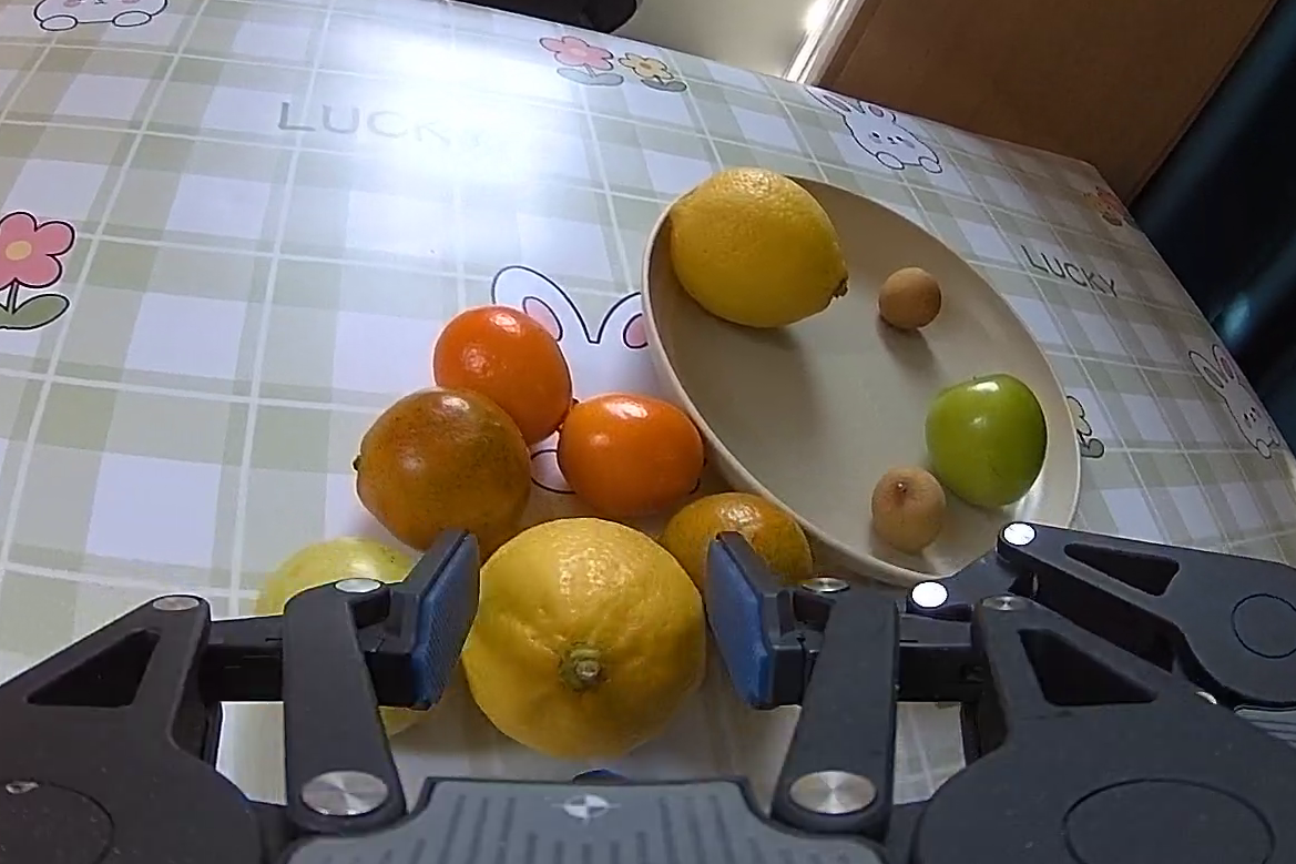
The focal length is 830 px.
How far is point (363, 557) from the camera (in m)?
0.17
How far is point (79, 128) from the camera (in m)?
0.27
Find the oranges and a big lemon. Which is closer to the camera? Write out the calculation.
Oranges: at (633, 454), depth: about 22.2 cm
Big lemon: at (583, 697), depth: about 14.0 cm
Depths: 14.0 < 22.2
Closer: big lemon
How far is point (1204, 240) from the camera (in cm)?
57.1
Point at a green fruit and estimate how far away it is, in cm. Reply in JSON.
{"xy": [986, 422], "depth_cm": 26.3}
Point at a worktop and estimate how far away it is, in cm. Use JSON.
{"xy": [161, 268], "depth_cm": 24.2}
